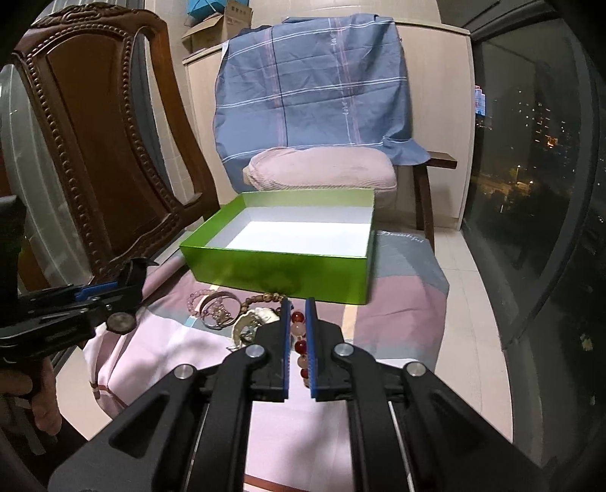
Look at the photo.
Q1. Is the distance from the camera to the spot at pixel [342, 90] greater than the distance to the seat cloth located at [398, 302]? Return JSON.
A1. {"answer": true}

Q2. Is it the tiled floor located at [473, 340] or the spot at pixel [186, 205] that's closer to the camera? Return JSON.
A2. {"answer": "spot at pixel [186, 205]"}

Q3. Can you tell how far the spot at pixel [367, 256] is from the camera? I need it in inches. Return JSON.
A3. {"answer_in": 9.8}

